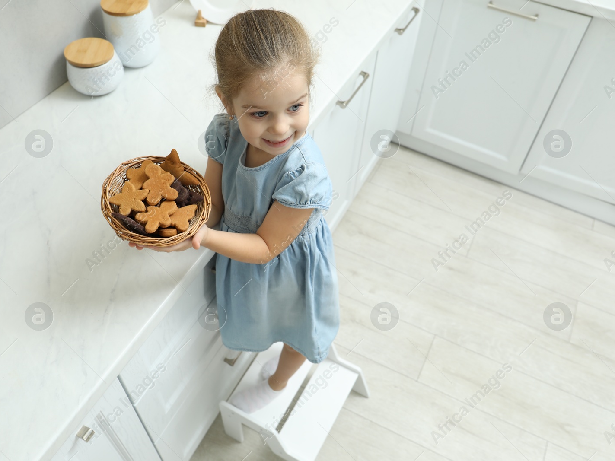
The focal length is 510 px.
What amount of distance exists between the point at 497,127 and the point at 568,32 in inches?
16.0

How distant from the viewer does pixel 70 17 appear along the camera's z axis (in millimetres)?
1143

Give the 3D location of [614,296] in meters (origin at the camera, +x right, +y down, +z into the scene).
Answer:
(1.05, 0.23, 1.77)

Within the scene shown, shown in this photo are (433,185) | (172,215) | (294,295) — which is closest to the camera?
(172,215)

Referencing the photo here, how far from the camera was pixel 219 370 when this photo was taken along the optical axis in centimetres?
128

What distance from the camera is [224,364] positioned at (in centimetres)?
129

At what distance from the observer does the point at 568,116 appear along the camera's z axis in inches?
69.6

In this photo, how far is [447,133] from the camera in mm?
2045

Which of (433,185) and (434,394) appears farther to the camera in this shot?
(433,185)

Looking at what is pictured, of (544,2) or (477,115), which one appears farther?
(477,115)

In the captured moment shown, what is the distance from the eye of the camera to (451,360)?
1.60 m

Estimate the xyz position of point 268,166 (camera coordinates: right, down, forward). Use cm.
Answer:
(-7, -11, 86)

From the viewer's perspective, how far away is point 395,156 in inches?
86.1

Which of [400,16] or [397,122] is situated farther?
[397,122]

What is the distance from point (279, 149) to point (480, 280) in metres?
1.21

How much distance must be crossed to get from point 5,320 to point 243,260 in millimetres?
375

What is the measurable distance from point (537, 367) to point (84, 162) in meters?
1.41

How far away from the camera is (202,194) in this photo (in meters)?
0.84

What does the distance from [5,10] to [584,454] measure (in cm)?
178

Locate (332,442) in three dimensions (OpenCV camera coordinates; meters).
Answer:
(0.07, 0.59, 1.43)

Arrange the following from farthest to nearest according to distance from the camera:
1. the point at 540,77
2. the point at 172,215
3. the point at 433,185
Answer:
the point at 433,185
the point at 540,77
the point at 172,215

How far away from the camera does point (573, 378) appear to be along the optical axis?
62.2 inches

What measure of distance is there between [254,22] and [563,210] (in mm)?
1703
